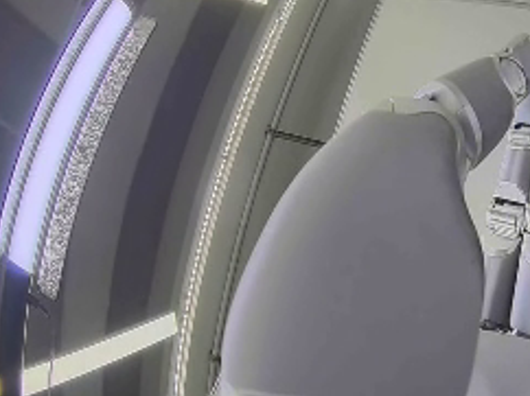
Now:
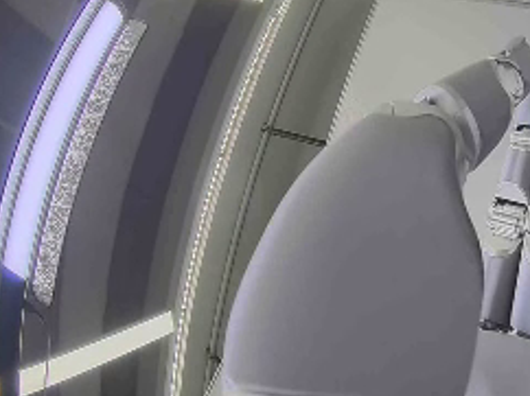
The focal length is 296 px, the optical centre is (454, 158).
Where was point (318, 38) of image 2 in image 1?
[321, 41]
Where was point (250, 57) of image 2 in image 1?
[254, 60]
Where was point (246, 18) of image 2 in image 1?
[250, 21]
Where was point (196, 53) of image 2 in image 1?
[199, 56]
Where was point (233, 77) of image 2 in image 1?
[237, 80]
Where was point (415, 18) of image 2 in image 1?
[418, 20]
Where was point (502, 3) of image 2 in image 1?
[505, 4]
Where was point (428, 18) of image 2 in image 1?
[431, 20]
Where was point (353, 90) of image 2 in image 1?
[357, 92]
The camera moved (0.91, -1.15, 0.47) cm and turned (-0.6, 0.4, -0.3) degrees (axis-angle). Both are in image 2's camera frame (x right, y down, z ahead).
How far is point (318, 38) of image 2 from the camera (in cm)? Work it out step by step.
In image 1: (321, 41)
Lens distortion: too large to triangulate
Estimated depth ≈ 185.1 cm
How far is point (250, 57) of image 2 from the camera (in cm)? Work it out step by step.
In image 1: (254, 60)
Lens distortion: too large to triangulate
Estimated depth ≈ 130.2 cm
